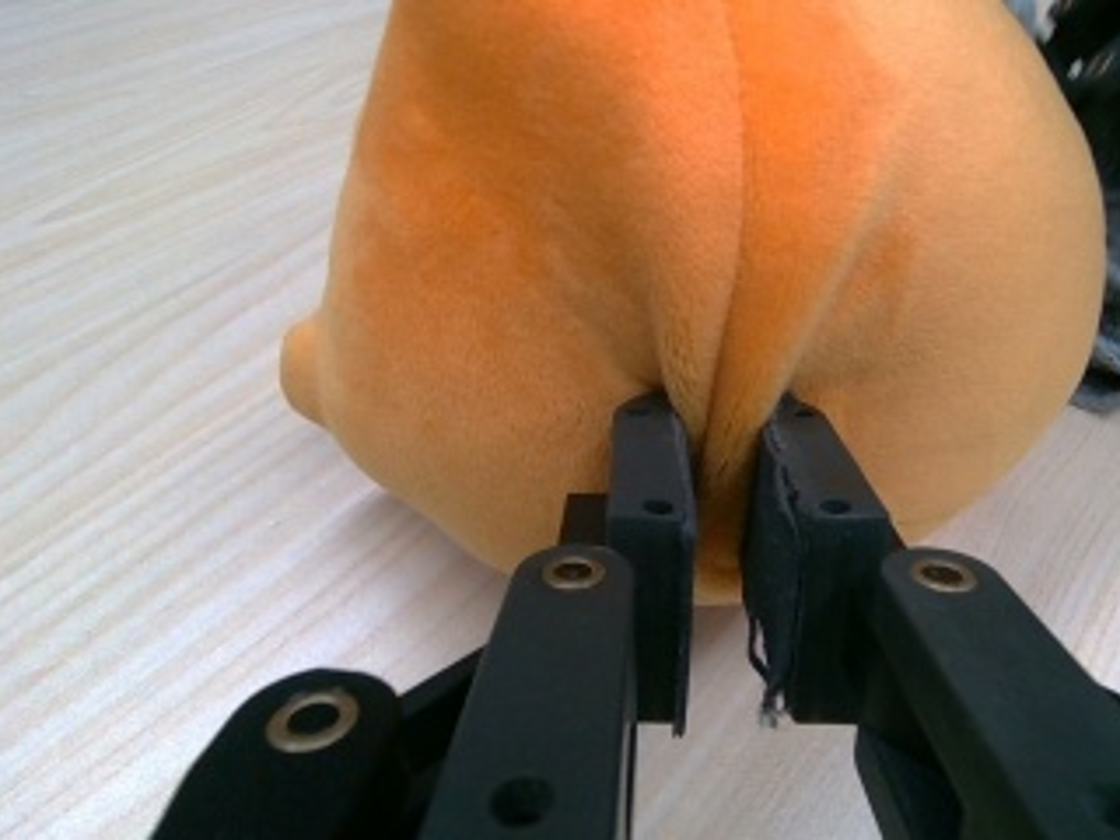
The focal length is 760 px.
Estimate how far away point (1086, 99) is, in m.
0.169
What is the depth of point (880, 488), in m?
0.112
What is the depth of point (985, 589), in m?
0.068
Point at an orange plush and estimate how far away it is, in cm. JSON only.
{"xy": [733, 201], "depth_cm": 10.2}
